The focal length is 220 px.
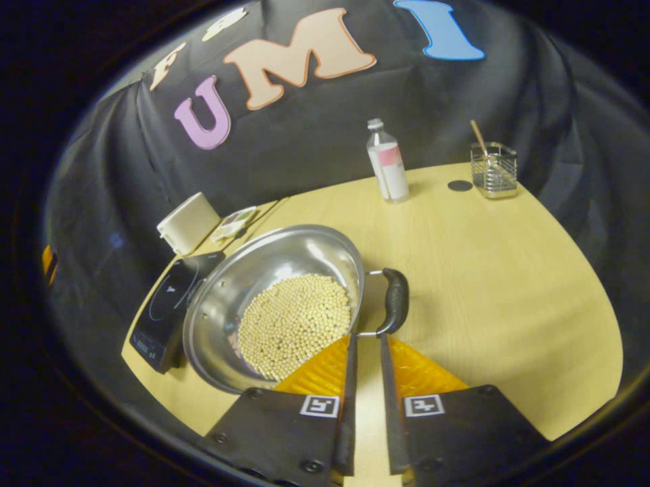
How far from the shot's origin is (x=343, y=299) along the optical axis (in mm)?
262

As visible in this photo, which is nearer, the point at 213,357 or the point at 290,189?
the point at 213,357

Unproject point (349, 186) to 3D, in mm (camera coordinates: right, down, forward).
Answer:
(62, -179, 577)

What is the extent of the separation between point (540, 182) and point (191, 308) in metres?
0.901

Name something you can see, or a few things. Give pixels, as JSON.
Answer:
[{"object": "cooktop", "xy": [167, 312]}]

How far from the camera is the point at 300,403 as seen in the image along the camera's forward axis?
0.212ft

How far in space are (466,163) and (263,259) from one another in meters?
0.545

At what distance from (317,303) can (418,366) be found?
7.52 inches

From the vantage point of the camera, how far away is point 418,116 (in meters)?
0.409

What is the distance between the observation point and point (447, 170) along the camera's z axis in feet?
1.462

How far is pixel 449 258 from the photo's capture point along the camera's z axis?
25.0 cm

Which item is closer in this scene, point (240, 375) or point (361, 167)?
point (240, 375)

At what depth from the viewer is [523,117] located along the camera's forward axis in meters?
0.280

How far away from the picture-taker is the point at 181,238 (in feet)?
2.156

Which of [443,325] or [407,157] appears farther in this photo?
[407,157]

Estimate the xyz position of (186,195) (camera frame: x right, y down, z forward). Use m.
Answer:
(-0.673, -0.253, 0.863)

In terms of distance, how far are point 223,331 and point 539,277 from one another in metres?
0.447

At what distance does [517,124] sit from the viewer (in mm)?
305
